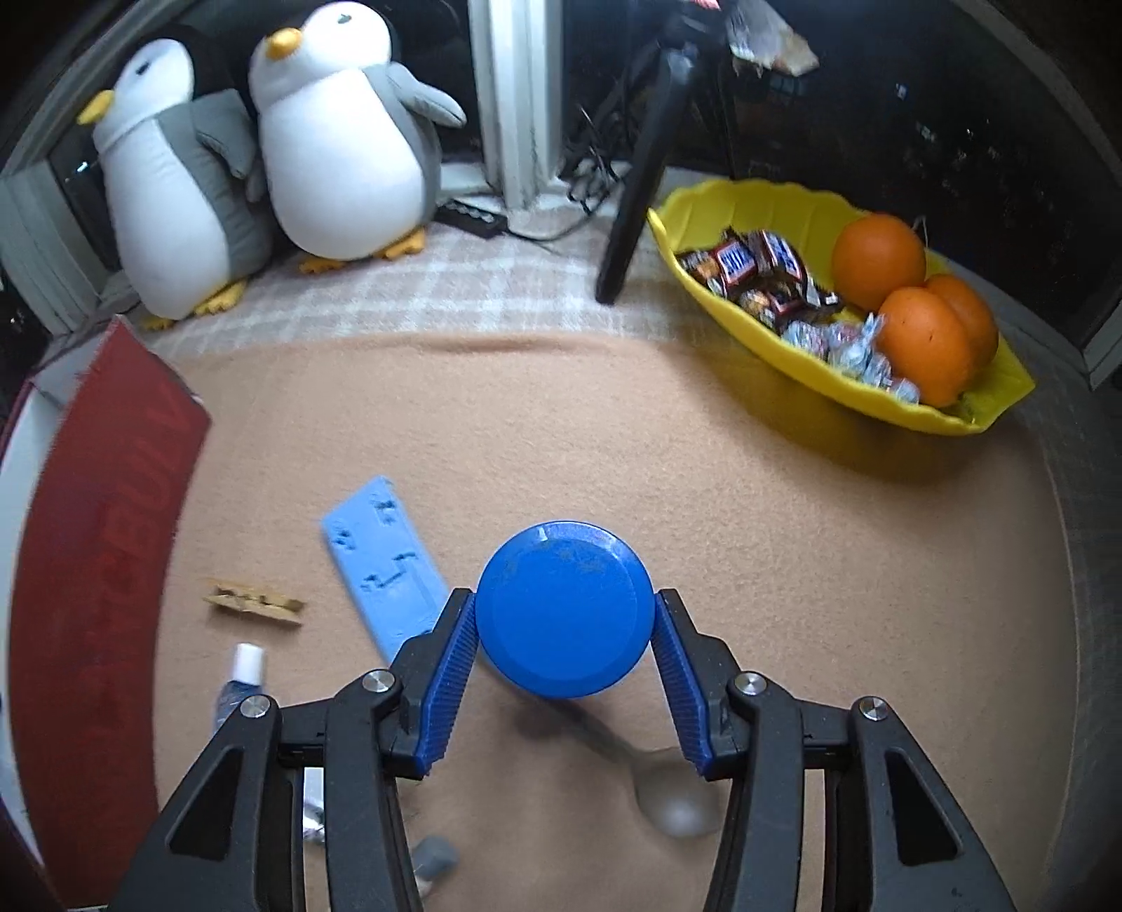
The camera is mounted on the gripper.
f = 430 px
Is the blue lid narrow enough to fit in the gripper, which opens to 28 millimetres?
No.

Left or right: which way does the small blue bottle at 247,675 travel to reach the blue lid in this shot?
right

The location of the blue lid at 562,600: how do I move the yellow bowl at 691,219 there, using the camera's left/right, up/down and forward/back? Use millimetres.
left by 79 / down by 193 / back by 109

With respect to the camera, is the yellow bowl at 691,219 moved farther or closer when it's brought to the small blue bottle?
closer

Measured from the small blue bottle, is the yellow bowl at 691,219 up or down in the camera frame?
up

